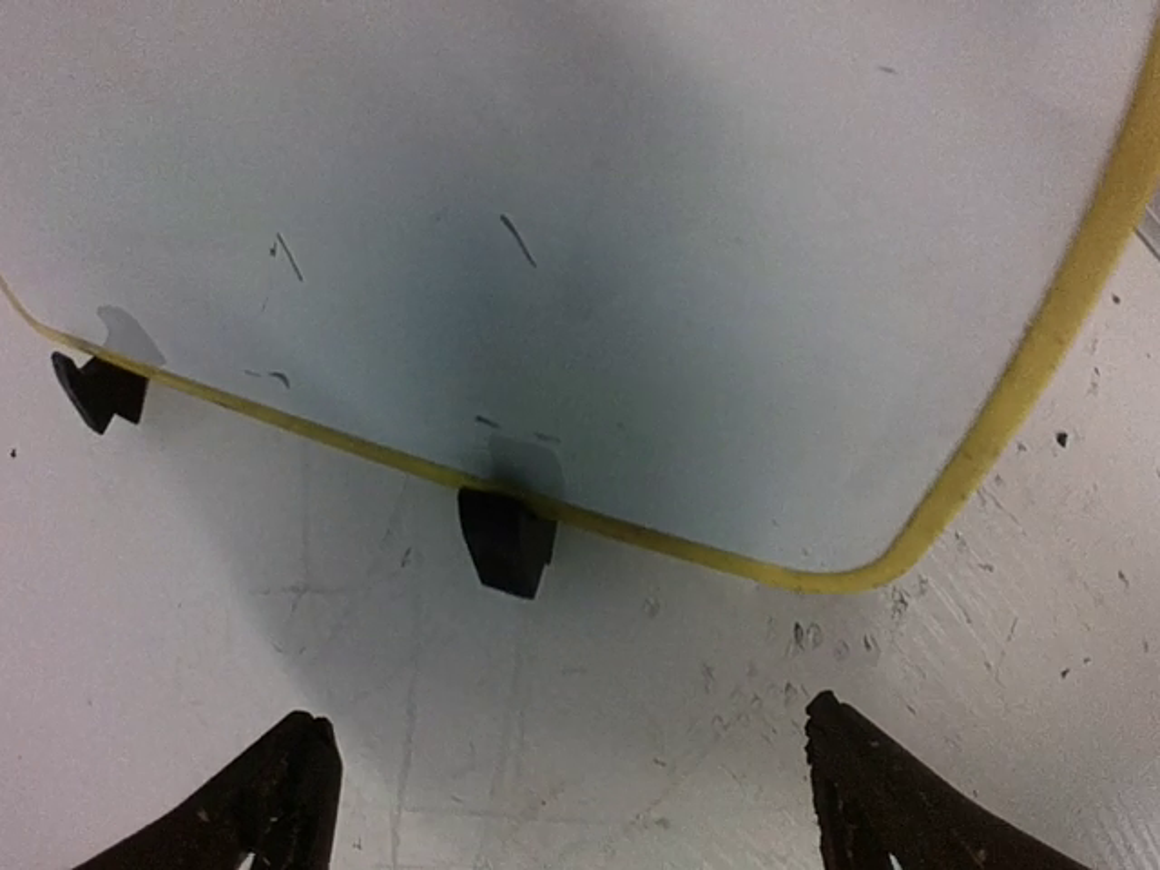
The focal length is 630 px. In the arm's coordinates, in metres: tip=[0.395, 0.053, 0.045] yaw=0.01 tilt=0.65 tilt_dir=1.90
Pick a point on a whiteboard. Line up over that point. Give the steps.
Whiteboard: pixel (686, 270)
Where the gripper would land: (623, 676)
Offset right in the image ≈ 0.020 m
Offset up in the image ≈ 0.067 m
Image right, in the arm's axes = (cos(yaw), sin(yaw)) = (cos(0.01), sin(0.01)) = (1.000, 0.010)
Image up, in the arm's axes = (-sin(yaw), cos(yaw)) = (-0.010, 1.000)
Move = offset right × image right + offset up × image up = 0.020 × (1.000, 0.010) + 0.067 × (-0.010, 1.000) = (0.019, 0.067) m
Goal = tip + move = (0.395, 0.053) + (0.019, 0.067) = (0.414, 0.120) m
Length of the move = √(0.019² + 0.067²) = 0.070 m
Lined up already (within 0.02 m)? 0.070 ≥ 0.02, so no
